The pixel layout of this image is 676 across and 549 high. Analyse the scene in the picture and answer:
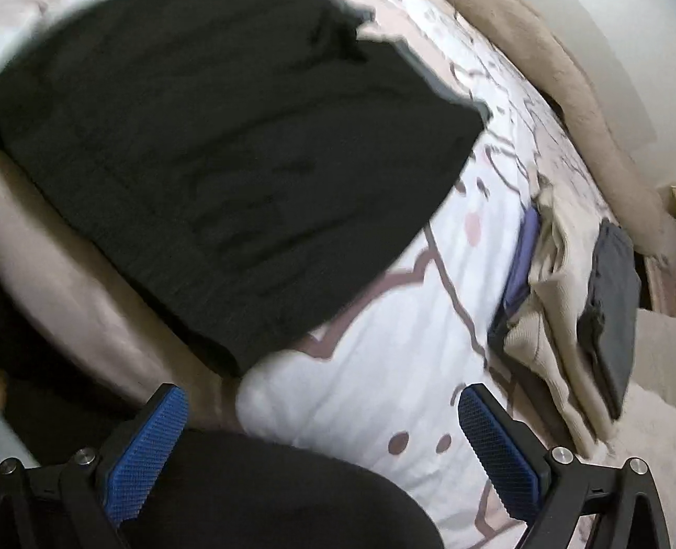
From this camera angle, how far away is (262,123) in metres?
0.22

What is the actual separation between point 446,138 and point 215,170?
10.86 inches

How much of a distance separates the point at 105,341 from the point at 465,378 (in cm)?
28.1

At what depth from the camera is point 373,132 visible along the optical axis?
0.28m

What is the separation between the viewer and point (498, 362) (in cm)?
29.2

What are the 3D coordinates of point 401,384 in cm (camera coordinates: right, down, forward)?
(4.8, 8.2, 22.9)

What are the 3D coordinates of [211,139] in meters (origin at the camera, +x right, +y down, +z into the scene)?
(-0.085, -0.093, 0.194)

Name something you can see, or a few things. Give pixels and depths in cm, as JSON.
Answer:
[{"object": "bed", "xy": [374, 379], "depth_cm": 21.9}]

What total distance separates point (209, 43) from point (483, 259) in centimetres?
35.3

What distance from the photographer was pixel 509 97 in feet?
2.07

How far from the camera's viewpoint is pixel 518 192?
1.484ft

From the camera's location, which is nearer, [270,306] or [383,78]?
[270,306]

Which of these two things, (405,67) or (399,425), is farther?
(405,67)

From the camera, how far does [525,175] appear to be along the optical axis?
498 millimetres

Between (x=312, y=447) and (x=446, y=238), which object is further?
(x=446, y=238)

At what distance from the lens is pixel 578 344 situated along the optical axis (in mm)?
250

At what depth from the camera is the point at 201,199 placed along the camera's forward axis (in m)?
0.18

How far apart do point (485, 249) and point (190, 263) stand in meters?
0.30
